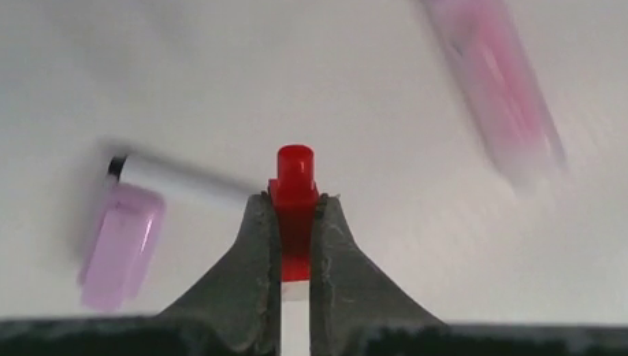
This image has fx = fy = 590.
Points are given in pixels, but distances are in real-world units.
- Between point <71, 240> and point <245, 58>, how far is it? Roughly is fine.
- 4 inches
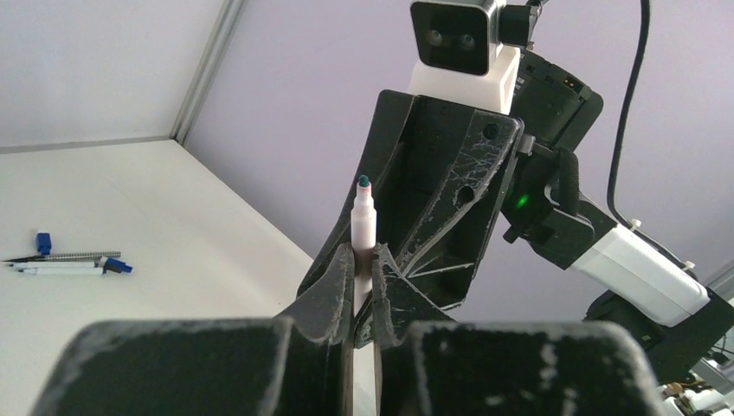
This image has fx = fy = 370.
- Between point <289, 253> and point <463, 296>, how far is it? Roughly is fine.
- 24 inches
